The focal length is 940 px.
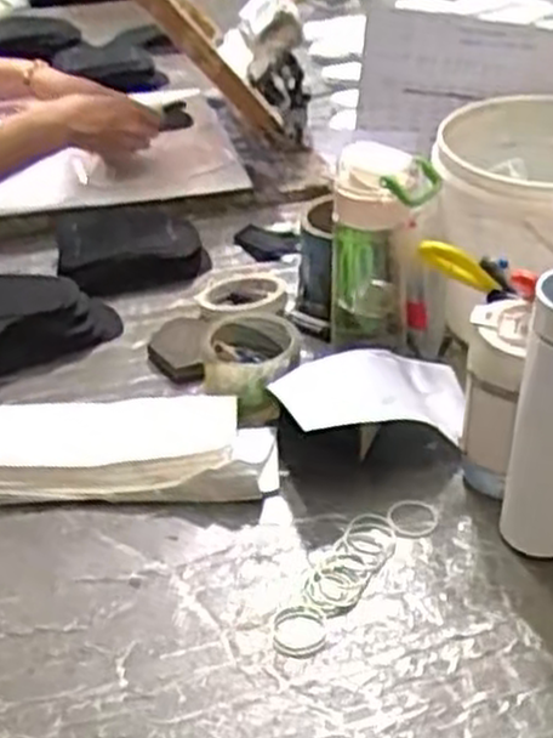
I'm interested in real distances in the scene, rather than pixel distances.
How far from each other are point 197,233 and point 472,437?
0.484 metres

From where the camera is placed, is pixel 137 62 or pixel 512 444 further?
pixel 137 62

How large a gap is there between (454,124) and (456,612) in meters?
0.534

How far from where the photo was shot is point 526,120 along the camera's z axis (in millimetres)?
969

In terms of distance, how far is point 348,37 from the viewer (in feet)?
5.469

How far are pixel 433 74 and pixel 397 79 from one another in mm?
39

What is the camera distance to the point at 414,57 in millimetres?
1002

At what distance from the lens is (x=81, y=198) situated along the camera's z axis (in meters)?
1.213

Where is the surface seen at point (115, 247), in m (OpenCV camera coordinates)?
(-0.176, -0.132, 1.092)

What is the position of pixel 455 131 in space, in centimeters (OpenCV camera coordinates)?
(18.9, -24.5, 100.0)

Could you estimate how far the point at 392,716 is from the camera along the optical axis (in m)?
0.614

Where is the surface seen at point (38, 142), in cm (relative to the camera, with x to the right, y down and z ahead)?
(-26.6, -25.2, 113.0)

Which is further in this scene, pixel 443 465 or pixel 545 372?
pixel 443 465

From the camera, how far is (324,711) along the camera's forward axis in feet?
2.044

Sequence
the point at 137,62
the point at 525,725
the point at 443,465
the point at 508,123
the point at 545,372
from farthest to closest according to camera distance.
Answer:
the point at 137,62 → the point at 508,123 → the point at 443,465 → the point at 545,372 → the point at 525,725

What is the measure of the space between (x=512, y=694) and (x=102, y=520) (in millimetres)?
358

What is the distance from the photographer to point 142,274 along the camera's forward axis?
1086 mm

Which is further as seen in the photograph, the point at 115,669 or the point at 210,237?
the point at 210,237

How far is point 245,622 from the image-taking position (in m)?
0.689

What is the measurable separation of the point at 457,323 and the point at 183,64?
741 millimetres

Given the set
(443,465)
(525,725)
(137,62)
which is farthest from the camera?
(137,62)

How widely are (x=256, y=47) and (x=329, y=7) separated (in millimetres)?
757

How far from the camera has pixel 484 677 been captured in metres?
0.637
